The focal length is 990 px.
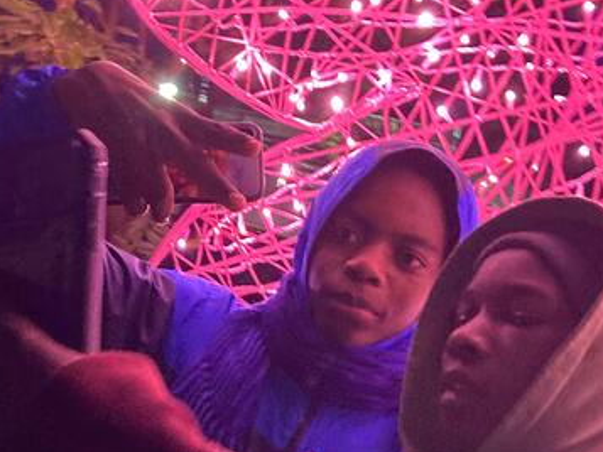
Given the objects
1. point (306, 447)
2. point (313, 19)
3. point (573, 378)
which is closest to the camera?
point (573, 378)

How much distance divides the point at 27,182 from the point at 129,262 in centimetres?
18

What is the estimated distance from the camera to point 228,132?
30.0 inches

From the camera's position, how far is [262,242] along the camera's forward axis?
114cm

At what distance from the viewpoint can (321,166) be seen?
1.15m

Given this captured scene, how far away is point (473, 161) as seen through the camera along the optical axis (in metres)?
1.02

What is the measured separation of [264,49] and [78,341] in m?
0.60

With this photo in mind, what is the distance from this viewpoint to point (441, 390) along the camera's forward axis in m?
0.75

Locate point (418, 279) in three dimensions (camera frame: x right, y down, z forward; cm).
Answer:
(9, 4, 81)

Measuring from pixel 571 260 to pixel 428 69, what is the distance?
0.40 m

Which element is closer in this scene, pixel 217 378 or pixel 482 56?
pixel 217 378

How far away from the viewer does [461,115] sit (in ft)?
3.76

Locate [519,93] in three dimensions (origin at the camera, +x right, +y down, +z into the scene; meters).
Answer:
(0.24, -0.15, 1.10)

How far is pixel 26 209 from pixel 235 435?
27 centimetres

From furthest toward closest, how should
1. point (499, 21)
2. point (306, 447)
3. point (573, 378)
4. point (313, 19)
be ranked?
point (313, 19) → point (499, 21) → point (306, 447) → point (573, 378)

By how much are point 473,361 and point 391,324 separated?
0.33ft

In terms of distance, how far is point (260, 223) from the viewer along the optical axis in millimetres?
1126

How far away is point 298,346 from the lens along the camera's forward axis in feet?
2.70

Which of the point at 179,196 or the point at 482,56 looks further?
the point at 482,56

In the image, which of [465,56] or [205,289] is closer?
[205,289]

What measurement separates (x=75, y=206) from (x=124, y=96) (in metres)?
0.13

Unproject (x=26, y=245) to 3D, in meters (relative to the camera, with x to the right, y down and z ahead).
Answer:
(-0.19, 0.01, 0.67)

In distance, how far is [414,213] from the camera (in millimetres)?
814
